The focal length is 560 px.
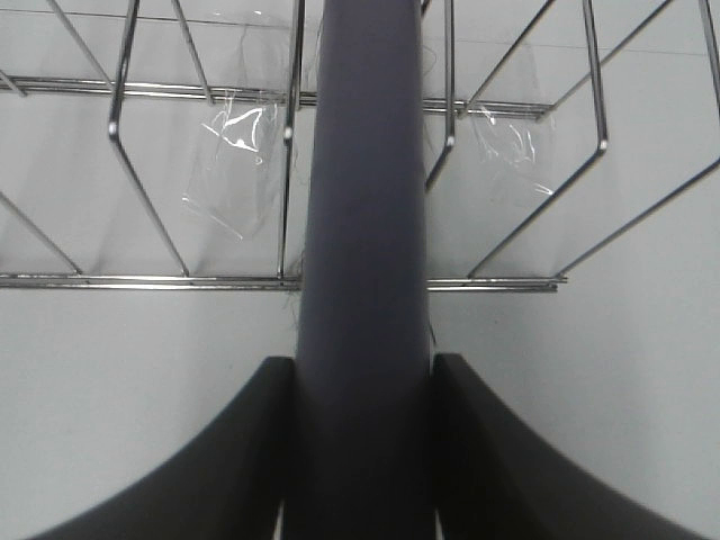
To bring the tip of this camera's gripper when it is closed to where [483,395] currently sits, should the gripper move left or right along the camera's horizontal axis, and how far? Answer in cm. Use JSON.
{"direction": "right", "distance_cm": 2.1}

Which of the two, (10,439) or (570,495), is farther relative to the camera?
(10,439)

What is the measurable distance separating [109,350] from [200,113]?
0.353 feet

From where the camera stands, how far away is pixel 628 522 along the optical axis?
64mm

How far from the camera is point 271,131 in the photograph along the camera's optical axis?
0.820 feet

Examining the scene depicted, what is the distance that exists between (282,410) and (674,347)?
0.679ft

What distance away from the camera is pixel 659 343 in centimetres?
24.3

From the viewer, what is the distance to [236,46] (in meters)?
0.261

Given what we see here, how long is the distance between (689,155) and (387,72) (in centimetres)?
20.8

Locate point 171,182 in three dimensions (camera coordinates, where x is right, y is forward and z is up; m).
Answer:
(-0.080, 0.239, 0.029)

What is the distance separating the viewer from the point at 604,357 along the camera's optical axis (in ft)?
0.782

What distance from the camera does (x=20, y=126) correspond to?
239mm

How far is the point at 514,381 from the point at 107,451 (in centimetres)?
15.8

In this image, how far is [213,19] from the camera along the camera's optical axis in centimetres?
26.4

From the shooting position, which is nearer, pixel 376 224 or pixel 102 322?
pixel 376 224

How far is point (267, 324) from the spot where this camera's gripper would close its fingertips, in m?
0.112

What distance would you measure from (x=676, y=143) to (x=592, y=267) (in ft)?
0.261

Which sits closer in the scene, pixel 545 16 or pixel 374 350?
pixel 374 350

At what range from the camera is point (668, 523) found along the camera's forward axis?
0.065 m

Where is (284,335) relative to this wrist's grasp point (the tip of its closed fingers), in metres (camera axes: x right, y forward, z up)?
(-0.031, 0.105, -0.003)

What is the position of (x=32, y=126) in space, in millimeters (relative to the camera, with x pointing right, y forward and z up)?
(-138, 239, 52)

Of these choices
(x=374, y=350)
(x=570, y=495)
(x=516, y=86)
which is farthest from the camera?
(x=516, y=86)

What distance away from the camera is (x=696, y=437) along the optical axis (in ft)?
0.767

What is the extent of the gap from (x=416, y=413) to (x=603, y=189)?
19.6 cm

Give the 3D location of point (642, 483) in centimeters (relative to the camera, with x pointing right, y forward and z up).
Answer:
(11.2, 22.6, -9.3)

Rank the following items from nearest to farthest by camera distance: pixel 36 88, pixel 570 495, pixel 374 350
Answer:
pixel 570 495
pixel 374 350
pixel 36 88

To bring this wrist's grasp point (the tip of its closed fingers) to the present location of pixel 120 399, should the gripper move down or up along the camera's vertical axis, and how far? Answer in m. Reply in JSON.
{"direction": "down", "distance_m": 0.024}
